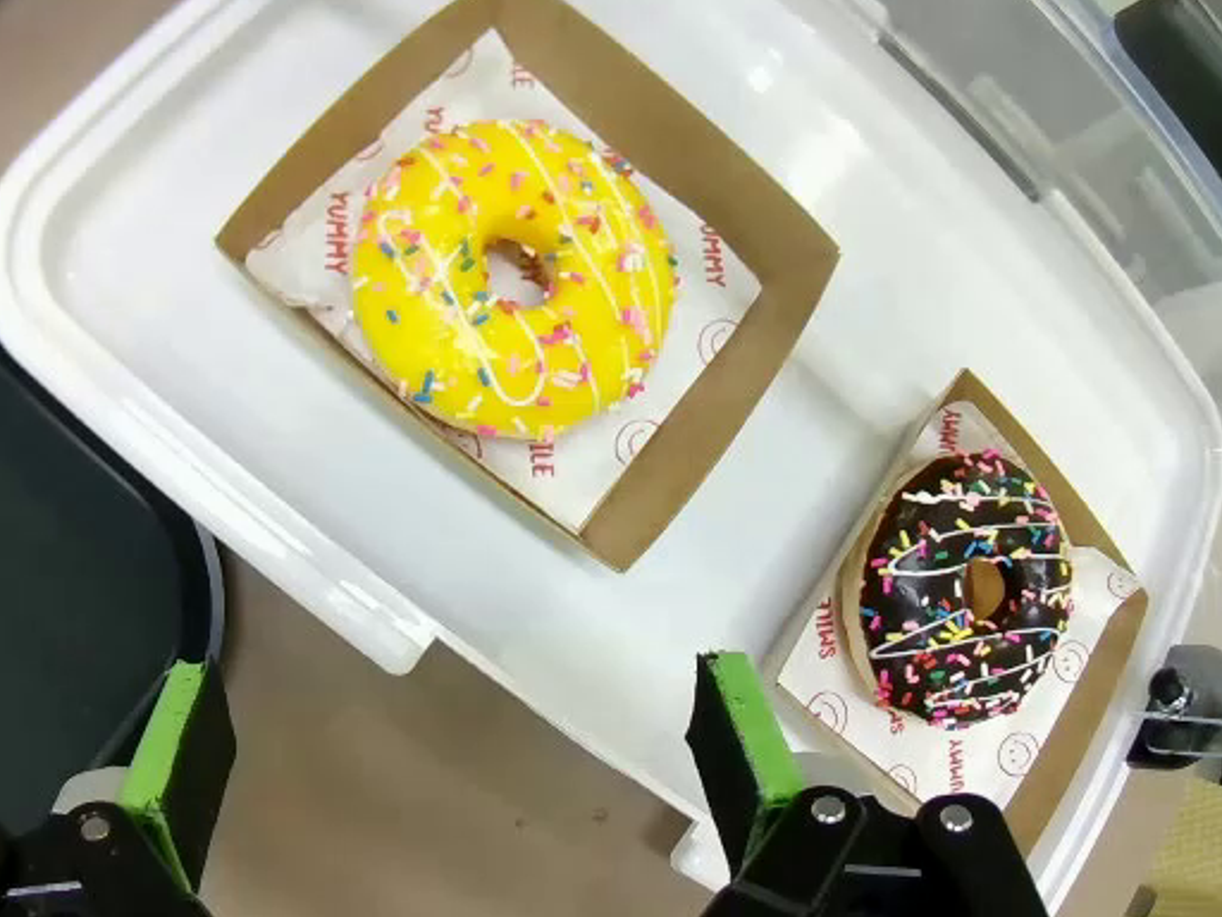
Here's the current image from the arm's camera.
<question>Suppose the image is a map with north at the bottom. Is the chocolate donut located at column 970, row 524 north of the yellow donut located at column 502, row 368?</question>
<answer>Yes.</answer>
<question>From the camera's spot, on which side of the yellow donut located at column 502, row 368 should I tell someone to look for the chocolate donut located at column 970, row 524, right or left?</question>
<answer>Right.</answer>
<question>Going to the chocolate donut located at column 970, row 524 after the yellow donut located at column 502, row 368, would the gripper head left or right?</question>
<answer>Right.</answer>
